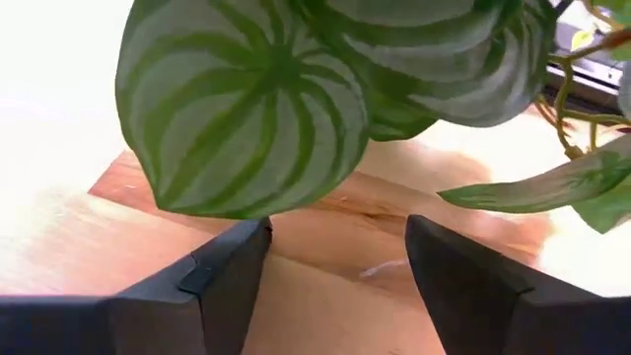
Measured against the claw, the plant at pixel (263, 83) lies left.
